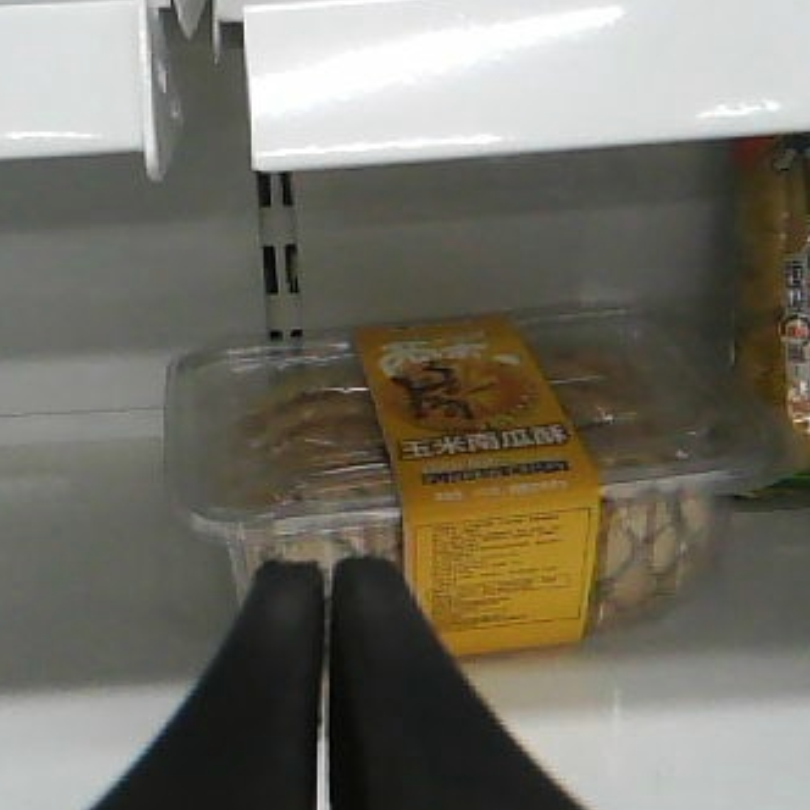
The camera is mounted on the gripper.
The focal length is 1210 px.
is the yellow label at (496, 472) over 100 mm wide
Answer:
No
